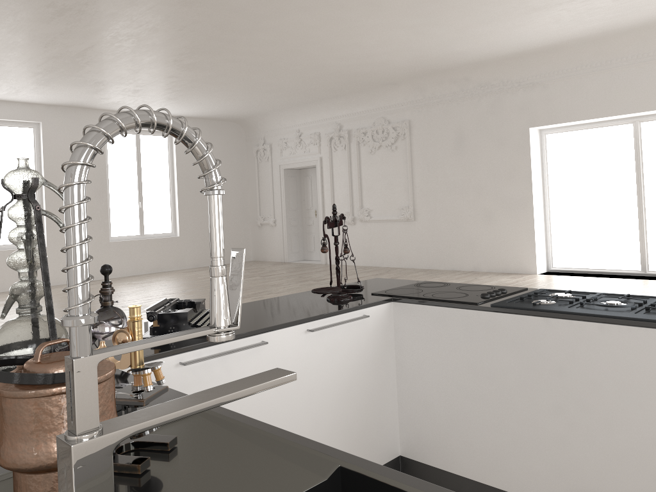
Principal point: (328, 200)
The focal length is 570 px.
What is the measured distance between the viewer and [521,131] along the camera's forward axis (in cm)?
1012

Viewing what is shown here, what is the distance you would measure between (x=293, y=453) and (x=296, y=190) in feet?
45.7

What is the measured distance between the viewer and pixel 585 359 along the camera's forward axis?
218cm

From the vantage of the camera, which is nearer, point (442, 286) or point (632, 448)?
point (632, 448)

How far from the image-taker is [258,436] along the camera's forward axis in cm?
116

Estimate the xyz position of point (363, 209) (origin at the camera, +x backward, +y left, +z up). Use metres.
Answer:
(-12.75, -0.80, -0.19)

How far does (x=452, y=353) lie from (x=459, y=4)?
561 cm

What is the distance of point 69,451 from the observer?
0.50 metres

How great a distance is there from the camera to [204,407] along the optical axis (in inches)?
23.5

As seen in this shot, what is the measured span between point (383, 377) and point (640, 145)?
821cm

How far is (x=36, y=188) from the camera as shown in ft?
5.37

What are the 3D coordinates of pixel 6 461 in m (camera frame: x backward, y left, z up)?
(-0.79, 0.45, -0.36)

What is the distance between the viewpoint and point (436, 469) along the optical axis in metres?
2.68

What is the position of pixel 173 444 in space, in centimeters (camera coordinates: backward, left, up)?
(-113, 31, -49)

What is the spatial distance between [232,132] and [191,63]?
620 cm

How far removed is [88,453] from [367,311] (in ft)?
7.34

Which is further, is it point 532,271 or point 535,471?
point 532,271

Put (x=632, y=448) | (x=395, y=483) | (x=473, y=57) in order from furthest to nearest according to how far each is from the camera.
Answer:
(x=473, y=57) > (x=632, y=448) > (x=395, y=483)

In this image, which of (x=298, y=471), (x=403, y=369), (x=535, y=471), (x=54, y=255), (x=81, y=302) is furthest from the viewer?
(x=54, y=255)

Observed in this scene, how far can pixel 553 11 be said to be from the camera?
7.55 meters

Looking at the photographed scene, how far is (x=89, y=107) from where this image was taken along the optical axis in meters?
12.4

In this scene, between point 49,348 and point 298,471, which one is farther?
point 49,348

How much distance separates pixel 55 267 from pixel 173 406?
1274cm
